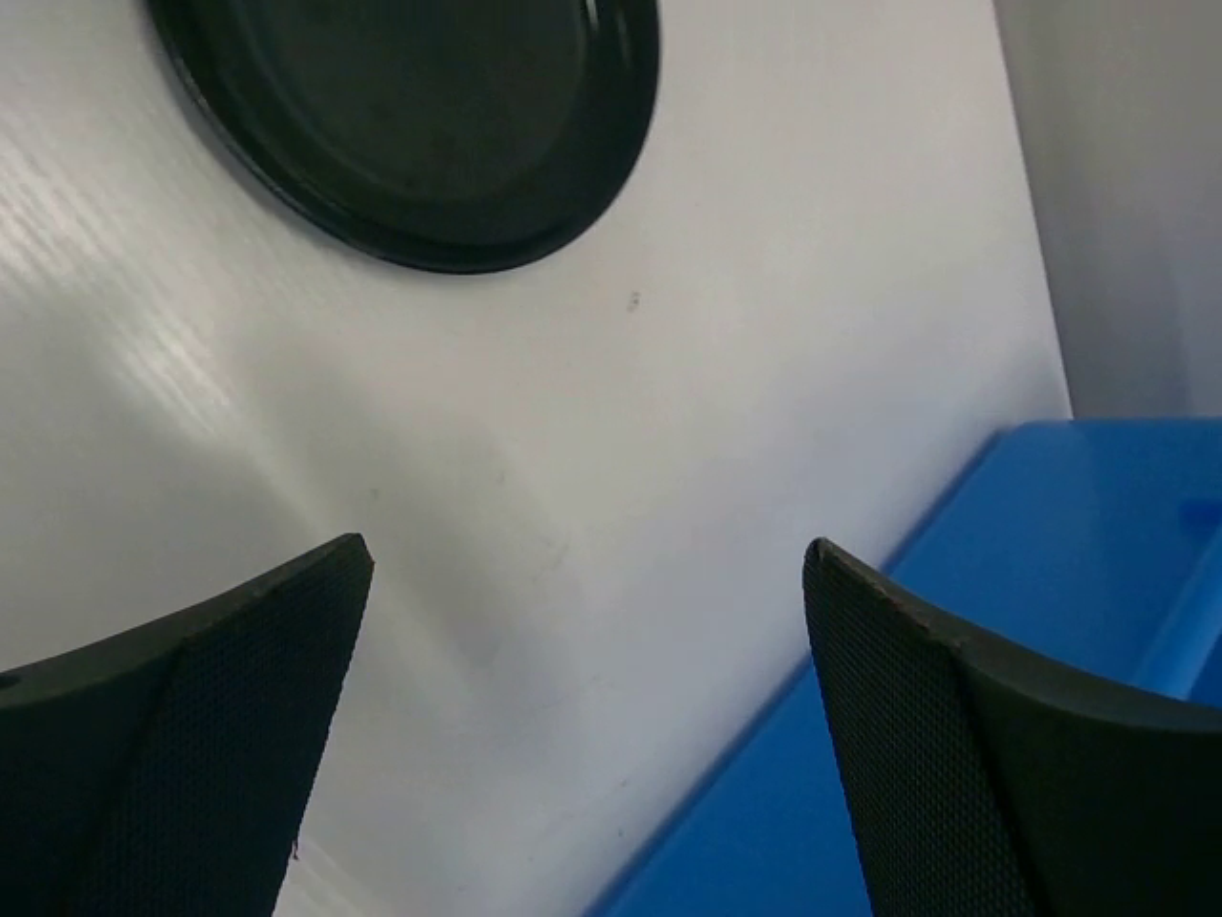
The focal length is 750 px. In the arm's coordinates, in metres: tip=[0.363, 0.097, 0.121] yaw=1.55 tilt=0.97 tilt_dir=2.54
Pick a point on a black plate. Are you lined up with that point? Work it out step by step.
Black plate: pixel (451, 134)
Where the gripper would land if lowered straight down: (383, 486)
Error right in the picture: about 0.019 m
Error up in the picture: about 0.104 m
Picture right, in the arm's axes = (cos(yaw), sin(yaw)) = (cos(1.55), sin(1.55)) = (0.021, 1.000)
Picture up, in the arm's axes = (-sin(yaw), cos(yaw)) = (-1.000, 0.021)
Move = error right * picture right + error up * picture up = 0.019 * (0.021, 1.000) + 0.104 * (-1.000, 0.021) = (-0.104, 0.021) m
Target = tip + move = (0.363, 0.097) + (-0.104, 0.021) = (0.259, 0.118) m
Length of the move = sqrt((-0.104)^2 + 0.021^2) = 0.106 m
Lined up (within 0.02 m)? 0.106 >= 0.02, so no
